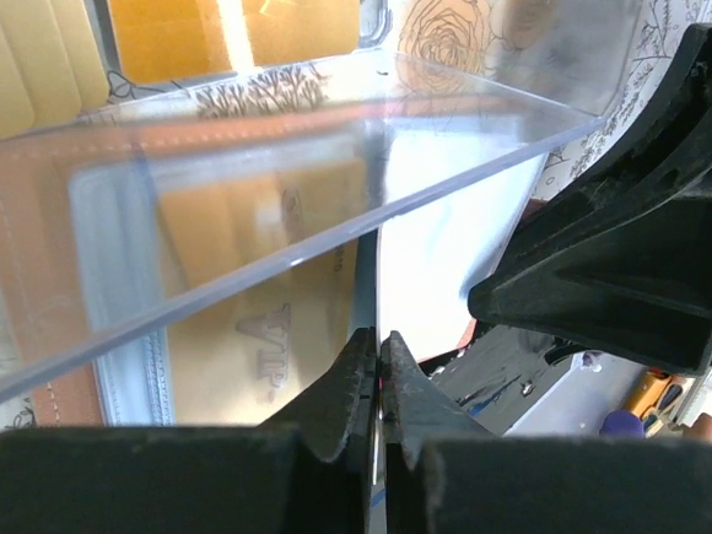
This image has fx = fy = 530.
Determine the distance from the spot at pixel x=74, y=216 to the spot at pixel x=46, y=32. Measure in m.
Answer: 0.032m.
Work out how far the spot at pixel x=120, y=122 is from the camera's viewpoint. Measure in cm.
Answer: 10.1cm.
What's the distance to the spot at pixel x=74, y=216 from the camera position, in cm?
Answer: 10.2cm.
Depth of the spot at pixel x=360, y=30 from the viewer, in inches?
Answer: 5.1in.
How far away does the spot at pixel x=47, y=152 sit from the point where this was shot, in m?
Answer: 0.095m.
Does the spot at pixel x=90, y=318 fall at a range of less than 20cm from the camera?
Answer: Yes.
